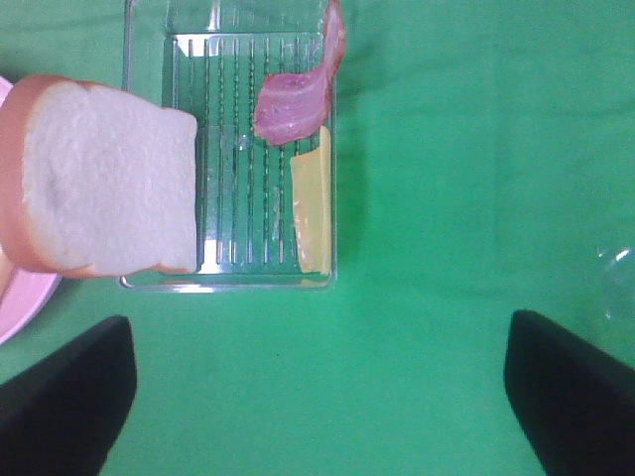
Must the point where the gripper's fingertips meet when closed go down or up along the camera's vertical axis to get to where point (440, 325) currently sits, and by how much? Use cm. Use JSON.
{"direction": "down", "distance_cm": 3.9}

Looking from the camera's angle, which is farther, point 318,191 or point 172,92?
point 172,92

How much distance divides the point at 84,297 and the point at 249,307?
0.11 metres

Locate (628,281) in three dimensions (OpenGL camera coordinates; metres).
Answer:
(0.205, -0.040, -0.331)

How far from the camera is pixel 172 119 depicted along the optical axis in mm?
313

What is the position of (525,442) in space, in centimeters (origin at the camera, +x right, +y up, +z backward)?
(13.6, -14.6, -32.9)

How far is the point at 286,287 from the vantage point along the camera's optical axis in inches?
13.25

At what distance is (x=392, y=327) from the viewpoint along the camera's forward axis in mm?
334

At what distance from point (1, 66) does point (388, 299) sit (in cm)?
31.7

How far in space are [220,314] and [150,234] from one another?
0.08 metres

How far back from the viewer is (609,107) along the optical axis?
1.107ft

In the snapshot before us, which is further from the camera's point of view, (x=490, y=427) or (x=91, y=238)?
(x=490, y=427)

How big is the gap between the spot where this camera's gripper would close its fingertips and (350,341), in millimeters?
221

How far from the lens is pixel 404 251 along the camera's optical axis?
337 mm

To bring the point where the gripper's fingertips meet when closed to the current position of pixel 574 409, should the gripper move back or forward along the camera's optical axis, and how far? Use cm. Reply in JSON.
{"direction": "back", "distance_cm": 2.8}

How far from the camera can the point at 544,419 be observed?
0.340 feet

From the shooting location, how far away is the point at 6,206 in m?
0.22

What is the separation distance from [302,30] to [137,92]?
123 millimetres

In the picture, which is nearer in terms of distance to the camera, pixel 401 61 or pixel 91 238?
pixel 91 238

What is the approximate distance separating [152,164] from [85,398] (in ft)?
0.70

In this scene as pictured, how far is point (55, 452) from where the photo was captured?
0.288 ft

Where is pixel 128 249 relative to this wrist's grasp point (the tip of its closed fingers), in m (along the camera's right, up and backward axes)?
(-0.103, 0.016, -0.152)

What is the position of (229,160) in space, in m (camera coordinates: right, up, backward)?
(-0.061, 0.042, -0.346)

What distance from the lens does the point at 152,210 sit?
291mm

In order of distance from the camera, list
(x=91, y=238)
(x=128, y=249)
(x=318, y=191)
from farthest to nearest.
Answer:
(x=318, y=191)
(x=128, y=249)
(x=91, y=238)

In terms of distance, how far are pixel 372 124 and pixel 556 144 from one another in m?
0.12

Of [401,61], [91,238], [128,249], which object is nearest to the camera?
[91,238]
